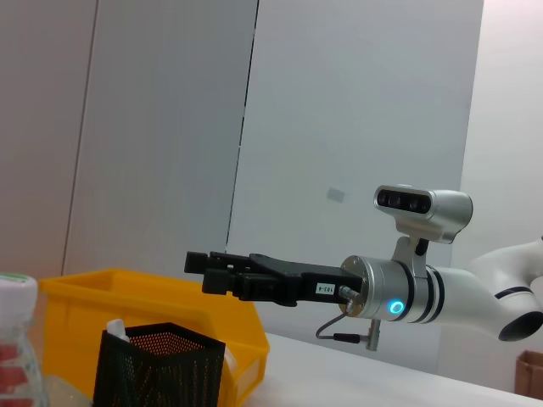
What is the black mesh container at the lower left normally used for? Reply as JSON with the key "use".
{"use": "holding pens and other small desk items"}
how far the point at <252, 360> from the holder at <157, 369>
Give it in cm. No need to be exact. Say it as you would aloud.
twenty-one centimetres
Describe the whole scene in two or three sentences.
A white robot arm with a black gripper and a silver camera mounted on it reaches in from the right over a white surface. On the left are a yellow bin, a black mesh holder and part of a clear bottle with a white cap. Plain pale panels fill the background.
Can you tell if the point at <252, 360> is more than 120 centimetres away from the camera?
no
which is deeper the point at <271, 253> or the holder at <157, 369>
the point at <271, 253>
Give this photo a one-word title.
Robotics
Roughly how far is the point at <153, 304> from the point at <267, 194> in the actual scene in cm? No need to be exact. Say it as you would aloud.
fifty centimetres
